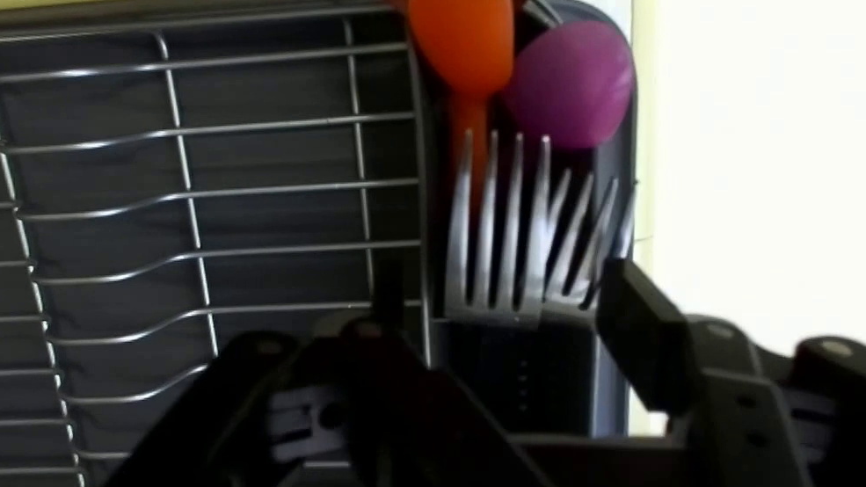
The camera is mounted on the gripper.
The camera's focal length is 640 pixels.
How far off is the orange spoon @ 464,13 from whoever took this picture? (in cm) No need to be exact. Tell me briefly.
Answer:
Its depth is about 16 centimetres.
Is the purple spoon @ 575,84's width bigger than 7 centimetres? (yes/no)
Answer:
No.
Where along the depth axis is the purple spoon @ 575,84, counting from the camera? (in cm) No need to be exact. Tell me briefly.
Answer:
Estimated at 17 centimetres.
